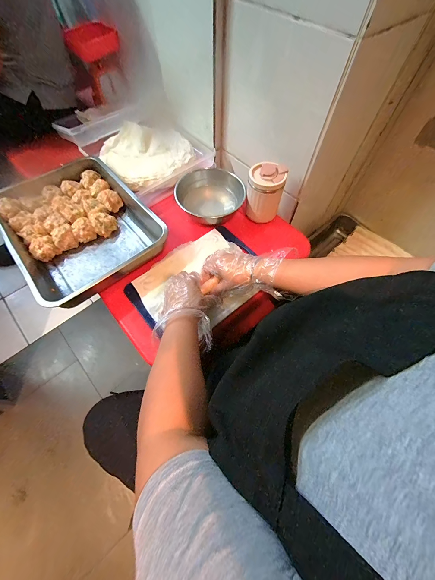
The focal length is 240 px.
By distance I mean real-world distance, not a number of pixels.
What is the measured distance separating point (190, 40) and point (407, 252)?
0.834 m

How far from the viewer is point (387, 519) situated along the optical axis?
9.5cm

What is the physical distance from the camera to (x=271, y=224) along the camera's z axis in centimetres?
62.8

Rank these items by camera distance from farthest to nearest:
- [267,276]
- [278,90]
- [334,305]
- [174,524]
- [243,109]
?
1. [243,109]
2. [278,90]
3. [267,276]
4. [334,305]
5. [174,524]

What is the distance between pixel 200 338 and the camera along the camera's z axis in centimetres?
40.0

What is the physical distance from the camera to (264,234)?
0.630 meters

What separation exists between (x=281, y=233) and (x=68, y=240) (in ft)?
1.697

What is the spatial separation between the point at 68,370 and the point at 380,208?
1.319 meters

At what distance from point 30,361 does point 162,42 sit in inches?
47.82

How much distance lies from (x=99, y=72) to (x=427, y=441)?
1261mm

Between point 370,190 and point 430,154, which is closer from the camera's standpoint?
point 430,154

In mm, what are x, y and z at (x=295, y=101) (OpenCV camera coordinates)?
(192, -464, 601)

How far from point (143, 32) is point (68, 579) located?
1658 mm

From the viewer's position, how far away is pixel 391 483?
10.6cm

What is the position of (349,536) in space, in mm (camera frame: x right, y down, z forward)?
(53, 98, 97)

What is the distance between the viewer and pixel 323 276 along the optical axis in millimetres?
368

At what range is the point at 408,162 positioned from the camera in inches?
26.72

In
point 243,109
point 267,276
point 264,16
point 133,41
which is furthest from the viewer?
point 133,41

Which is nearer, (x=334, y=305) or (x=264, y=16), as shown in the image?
(x=334, y=305)

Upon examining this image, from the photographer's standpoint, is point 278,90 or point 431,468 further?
point 278,90

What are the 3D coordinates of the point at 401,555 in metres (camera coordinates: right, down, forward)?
(0.064, 0.093, 0.085)

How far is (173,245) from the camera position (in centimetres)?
65.3

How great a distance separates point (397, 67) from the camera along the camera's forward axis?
524 millimetres
